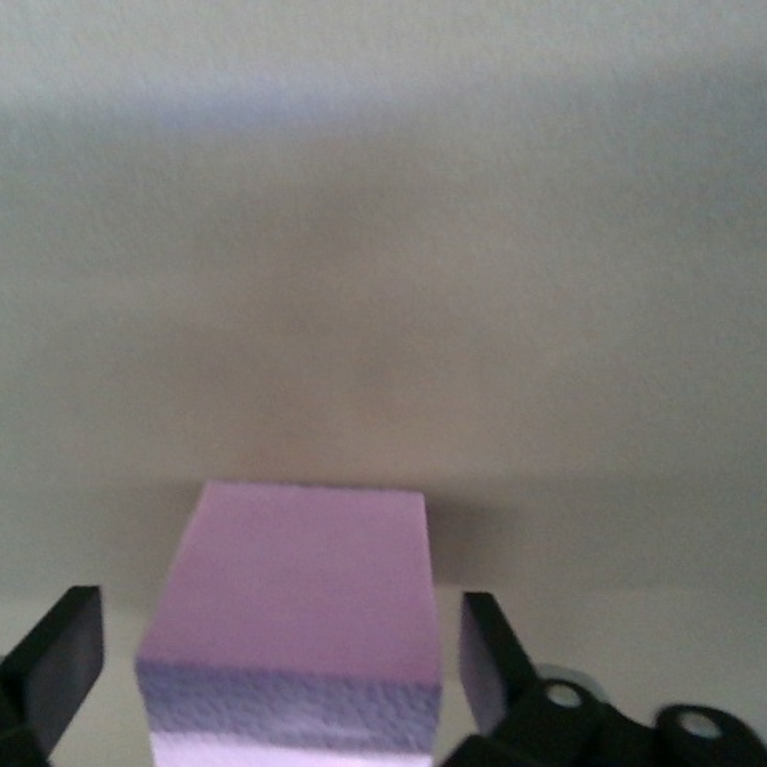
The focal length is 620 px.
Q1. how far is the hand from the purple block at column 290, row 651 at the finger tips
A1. 46 millimetres.

